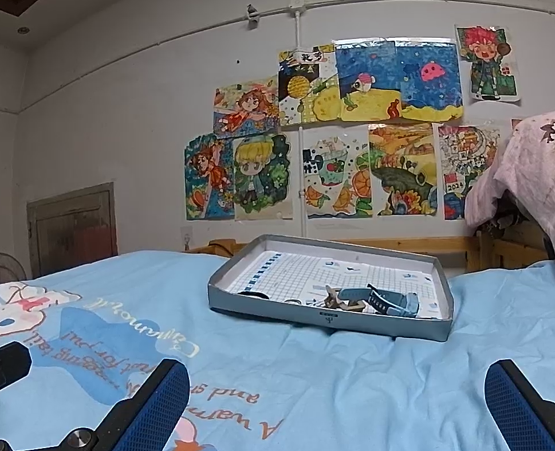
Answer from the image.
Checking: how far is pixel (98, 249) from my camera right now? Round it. About 1.80 m.
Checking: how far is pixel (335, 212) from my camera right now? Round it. About 1.38 m.
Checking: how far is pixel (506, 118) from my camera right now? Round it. About 1.15 m.
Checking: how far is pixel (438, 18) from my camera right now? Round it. About 1.22 m.
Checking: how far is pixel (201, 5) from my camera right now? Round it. About 1.56 m.
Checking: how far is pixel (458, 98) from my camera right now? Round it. About 1.21 m.
